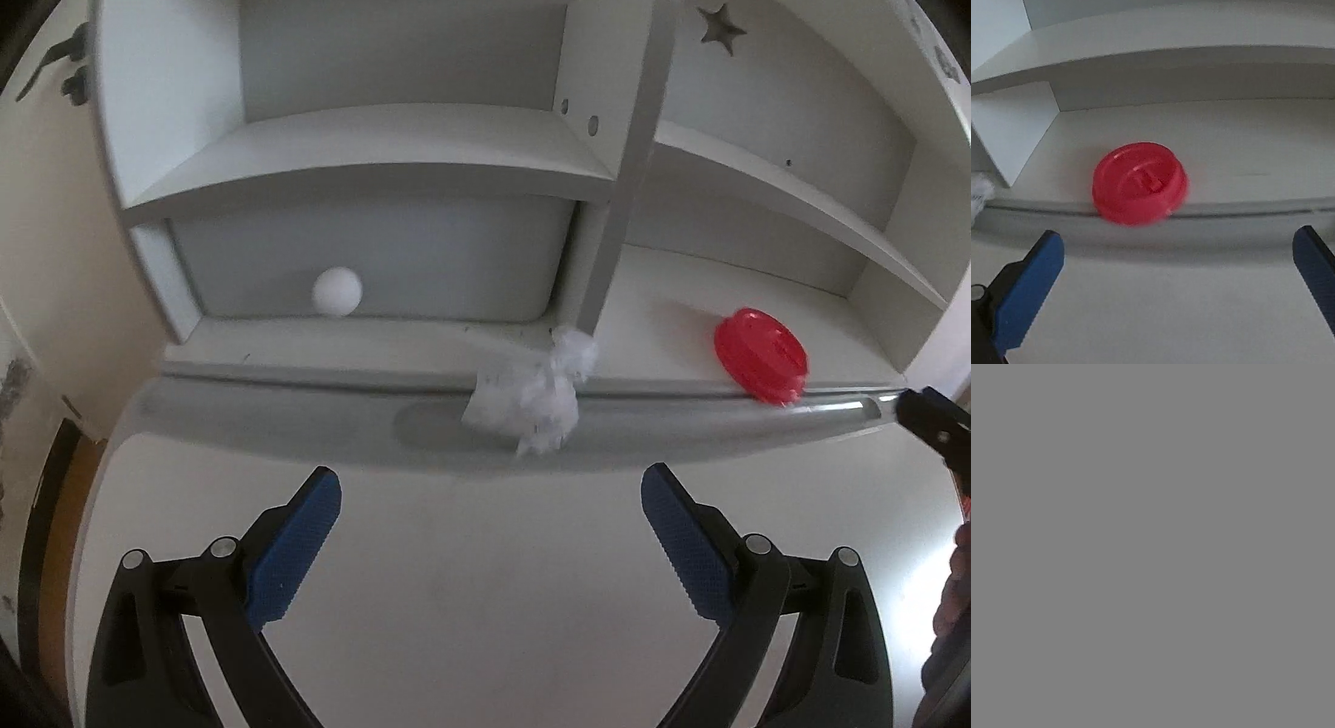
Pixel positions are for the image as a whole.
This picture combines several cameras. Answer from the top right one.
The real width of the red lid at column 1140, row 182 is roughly 8.2 cm.
